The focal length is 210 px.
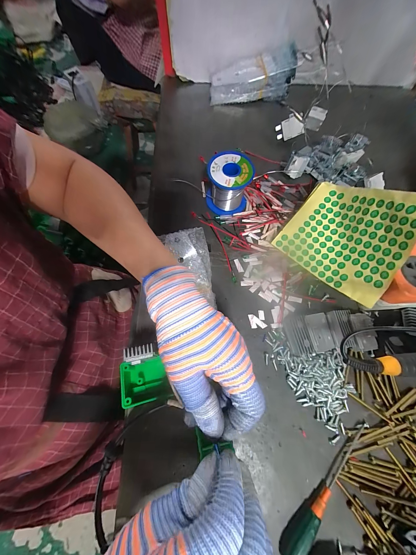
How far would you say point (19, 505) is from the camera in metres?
0.270

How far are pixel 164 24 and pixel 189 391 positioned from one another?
61.9 centimetres

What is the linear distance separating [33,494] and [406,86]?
101.9 centimetres

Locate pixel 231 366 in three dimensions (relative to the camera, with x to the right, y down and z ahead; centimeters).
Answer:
(1.7, 6.4, 15.0)

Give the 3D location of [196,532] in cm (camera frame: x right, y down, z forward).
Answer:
(-0.6, 13.3, 10.9)

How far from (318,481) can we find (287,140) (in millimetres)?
510

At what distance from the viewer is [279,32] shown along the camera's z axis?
51.4 centimetres

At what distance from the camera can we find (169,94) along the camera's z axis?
453mm

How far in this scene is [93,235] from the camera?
0.769 ft

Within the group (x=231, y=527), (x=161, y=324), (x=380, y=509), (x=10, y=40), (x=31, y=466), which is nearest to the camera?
(x=231, y=527)

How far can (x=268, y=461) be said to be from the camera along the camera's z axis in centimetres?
22.8

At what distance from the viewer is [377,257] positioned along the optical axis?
0.831ft

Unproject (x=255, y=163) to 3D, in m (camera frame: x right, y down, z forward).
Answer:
(0.093, -0.224, 0.409)

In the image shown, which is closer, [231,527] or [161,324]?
[231,527]

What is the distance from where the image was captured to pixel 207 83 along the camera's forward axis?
0.465 m

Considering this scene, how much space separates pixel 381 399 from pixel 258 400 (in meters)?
0.202

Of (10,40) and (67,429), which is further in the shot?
(10,40)

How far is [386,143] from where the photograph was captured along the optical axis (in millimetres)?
403

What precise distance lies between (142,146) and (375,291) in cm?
173.0

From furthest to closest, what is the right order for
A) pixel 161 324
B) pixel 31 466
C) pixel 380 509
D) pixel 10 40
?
1. pixel 10 40
2. pixel 31 466
3. pixel 380 509
4. pixel 161 324

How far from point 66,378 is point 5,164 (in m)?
0.256

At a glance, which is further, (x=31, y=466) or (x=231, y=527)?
(x=31, y=466)

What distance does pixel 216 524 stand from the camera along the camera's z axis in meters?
0.110
